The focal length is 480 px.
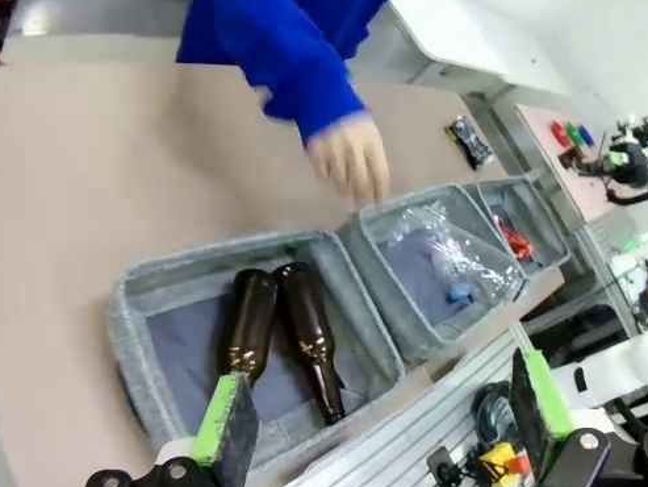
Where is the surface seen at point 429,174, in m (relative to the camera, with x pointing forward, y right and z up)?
(0.956, 0.215, 0.142)

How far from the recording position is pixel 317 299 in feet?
1.874

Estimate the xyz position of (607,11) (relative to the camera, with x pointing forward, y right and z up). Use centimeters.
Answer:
(263.0, 194.5, 164.1)

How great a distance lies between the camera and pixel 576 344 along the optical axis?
2.377 m

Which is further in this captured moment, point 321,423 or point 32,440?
point 321,423

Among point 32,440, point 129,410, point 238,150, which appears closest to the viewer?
point 32,440

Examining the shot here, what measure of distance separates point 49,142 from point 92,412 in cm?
31.7

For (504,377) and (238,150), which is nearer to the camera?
(238,150)

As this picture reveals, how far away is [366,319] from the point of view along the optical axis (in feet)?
1.894

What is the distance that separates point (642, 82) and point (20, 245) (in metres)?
3.417

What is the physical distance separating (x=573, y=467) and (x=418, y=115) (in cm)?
104.8

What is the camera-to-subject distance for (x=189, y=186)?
1.970 feet

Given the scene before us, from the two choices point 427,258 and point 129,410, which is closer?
point 129,410

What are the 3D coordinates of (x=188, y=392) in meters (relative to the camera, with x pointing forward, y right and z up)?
(0.472, -0.144, -0.155)

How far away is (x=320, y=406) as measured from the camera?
538 mm

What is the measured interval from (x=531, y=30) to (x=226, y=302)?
10.626ft

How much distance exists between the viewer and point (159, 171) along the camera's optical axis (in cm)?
58.3

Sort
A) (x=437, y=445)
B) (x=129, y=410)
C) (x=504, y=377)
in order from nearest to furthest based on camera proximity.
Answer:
1. (x=129, y=410)
2. (x=437, y=445)
3. (x=504, y=377)

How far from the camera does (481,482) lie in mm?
785

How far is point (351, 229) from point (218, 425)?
1.748ft

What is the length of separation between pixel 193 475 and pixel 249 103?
70.9 cm

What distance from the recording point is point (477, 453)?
842 millimetres

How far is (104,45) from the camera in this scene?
63.37 inches
